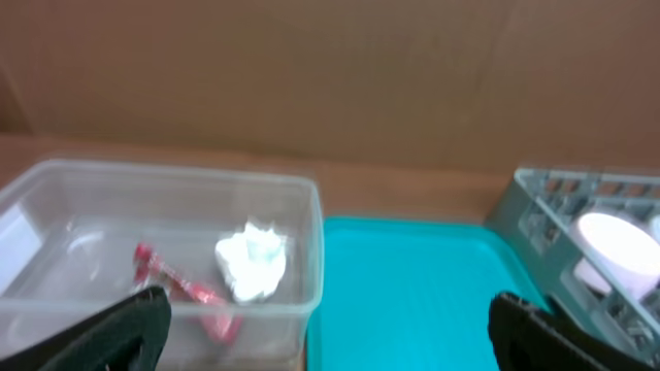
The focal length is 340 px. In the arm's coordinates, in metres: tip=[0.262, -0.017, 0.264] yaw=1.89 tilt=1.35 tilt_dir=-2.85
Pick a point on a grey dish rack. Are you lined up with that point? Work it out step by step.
Grey dish rack: pixel (615, 315)
Spot straight below the gripper: below the picture
Offset right in the picture ≈ 0.332 m
Offset up in the picture ≈ 0.135 m
Picture right, in the arm's axes = (cos(yaw), sin(yaw)) = (cos(1.89), sin(1.89)) = (-0.314, 0.949)
Picture up, in the arm's axes = (-sin(yaw), cos(yaw)) = (-0.949, -0.314)
Move = offset right · picture right + offset up · picture up = 0.332 · (-0.314, 0.949) + 0.135 · (-0.949, -0.314) = (-0.232, 0.273) m
Goal = tip + move = (0.262, -0.017) + (-0.232, 0.273) = (0.030, 0.256) m
Length of the move = √((-0.232)² + 0.273²) = 0.358 m
Lined up (within 0.02 m)? 0.358 ≥ 0.02, so no
